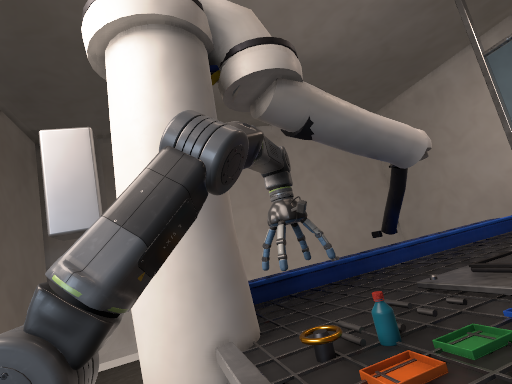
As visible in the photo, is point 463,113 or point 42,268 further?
point 463,113

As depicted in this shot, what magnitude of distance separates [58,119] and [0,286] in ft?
7.173

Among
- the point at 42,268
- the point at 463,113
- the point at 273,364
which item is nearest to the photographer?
the point at 273,364

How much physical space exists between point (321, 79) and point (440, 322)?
4203mm

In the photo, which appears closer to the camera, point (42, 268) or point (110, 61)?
point (110, 61)

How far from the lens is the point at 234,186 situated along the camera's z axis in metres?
5.327

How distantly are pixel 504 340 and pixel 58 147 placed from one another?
155.1 cm

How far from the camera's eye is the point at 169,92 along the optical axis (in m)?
1.105

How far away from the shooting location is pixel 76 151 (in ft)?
4.109

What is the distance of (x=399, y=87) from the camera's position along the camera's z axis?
17.663 feet

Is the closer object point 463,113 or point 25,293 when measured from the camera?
point 25,293

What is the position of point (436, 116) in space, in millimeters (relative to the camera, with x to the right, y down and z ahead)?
(3038, -1271, 5075)

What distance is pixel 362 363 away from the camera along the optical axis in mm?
697

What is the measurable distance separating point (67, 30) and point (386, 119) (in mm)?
2792

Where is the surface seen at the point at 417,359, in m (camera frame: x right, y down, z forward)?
(0.353, 0.366, 0.660)

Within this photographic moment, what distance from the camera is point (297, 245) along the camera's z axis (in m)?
5.415

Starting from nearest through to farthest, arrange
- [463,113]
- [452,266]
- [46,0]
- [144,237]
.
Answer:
1. [144,237]
2. [452,266]
3. [46,0]
4. [463,113]

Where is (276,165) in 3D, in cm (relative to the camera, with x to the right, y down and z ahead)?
(4.6, -5.9, 67.0)

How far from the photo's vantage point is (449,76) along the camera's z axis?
4769 mm

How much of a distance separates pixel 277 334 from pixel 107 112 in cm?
404.0

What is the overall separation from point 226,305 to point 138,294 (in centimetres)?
69.2

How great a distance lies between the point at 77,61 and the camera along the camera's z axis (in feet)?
10.085

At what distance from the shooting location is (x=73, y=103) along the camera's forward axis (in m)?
3.764
